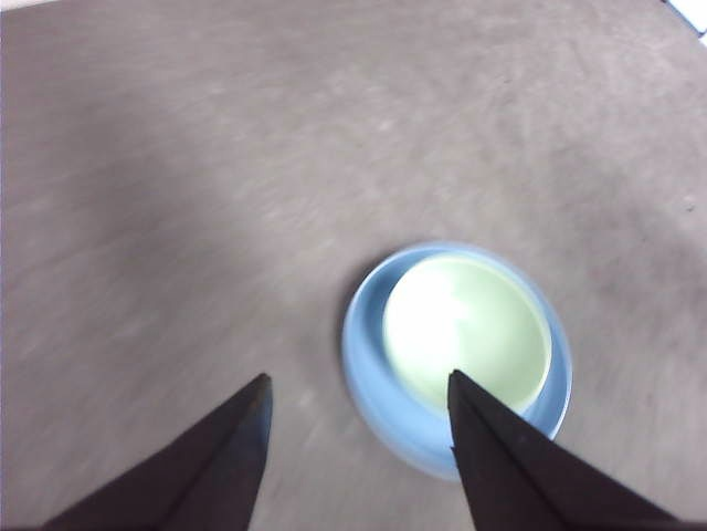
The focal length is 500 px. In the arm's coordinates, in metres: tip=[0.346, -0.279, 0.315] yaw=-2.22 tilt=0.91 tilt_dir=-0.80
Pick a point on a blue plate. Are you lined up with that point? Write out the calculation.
Blue plate: at (365, 355)
Where the gripper would land if lowered straight down: (290, 506)
Gap right in the picture ~ 0.052 m
Gap up in the picture ~ 0.112 m
Picture right, in the arm's axes = (cos(yaw), sin(yaw)) = (cos(-2.22), sin(-2.22)) = (-0.605, -0.797)
Picture up, in the arm's axes = (-sin(yaw), cos(yaw)) = (0.797, -0.605)
Move = gap right * picture right + gap up * picture up = 0.052 * (-0.605, -0.797) + 0.112 * (0.797, -0.605) = (0.058, -0.109) m
Target = tip + move = (0.346, -0.279) + (0.058, -0.109) = (0.404, -0.388) m
Length of the move = sqrt(0.058**2 + (-0.109)**2) = 0.123 m
Lined up (within 0.02 m)? 0.123 >= 0.02, so no
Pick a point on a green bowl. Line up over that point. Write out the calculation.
Green bowl: at (466, 330)
Where the gripper would land if lowered straight down: (290, 506)
Gap right in the picture ~ 0.147 m
Gap up in the picture ~ 0.145 m
Picture right, in the arm's axes = (cos(yaw), sin(yaw)) = (cos(-2.22), sin(-2.22)) = (-0.605, -0.797)
Picture up, in the arm's axes = (-sin(yaw), cos(yaw)) = (0.797, -0.605)
Move = gap right * picture right + gap up * picture up = 0.147 * (-0.605, -0.797) + 0.145 * (0.797, -0.605) = (0.027, -0.205) m
Target = tip + move = (0.346, -0.279) + (0.027, -0.205) = (0.373, -0.484) m
Length of the move = sqrt(0.027**2 + (-0.205)**2) = 0.207 m
Already lined up (within 0.02 m)? 0.207 >= 0.02, so no
